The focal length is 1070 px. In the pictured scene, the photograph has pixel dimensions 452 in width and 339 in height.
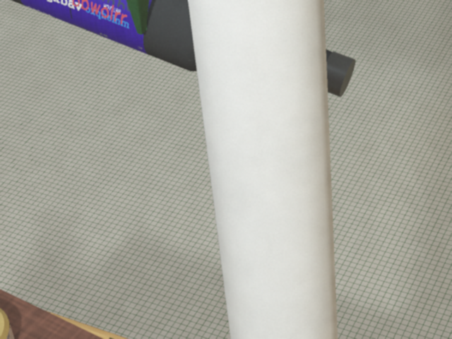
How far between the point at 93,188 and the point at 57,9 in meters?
1.77

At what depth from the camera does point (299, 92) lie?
47.6cm

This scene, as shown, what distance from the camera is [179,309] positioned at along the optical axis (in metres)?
2.24

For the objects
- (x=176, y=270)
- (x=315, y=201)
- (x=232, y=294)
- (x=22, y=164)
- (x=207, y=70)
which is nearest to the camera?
(x=207, y=70)

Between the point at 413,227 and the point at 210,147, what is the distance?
6.309ft

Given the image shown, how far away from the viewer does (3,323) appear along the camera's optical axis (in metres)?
1.03

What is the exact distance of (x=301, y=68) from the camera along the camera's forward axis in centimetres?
47.1

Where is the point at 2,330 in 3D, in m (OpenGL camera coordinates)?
(-0.214, -0.155, -1.022)

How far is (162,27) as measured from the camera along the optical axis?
78.8cm

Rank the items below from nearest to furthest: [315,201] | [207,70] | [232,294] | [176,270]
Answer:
[207,70] < [315,201] < [232,294] < [176,270]

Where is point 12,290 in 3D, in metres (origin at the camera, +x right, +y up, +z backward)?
(-0.466, -0.264, -2.328)

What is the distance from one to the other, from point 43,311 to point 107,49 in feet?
6.69

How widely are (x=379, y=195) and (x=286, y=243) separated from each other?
77.84 inches

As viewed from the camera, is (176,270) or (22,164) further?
(22,164)

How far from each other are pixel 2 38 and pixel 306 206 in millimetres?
2757

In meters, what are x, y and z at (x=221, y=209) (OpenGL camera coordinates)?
(-0.002, -0.020, -0.529)

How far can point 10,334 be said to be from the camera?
1.03m

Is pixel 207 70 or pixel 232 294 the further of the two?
pixel 232 294

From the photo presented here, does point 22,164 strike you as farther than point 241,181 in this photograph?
Yes

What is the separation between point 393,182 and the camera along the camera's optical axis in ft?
8.22

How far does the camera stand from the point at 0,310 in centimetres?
104.5

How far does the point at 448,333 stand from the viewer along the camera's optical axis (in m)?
2.13
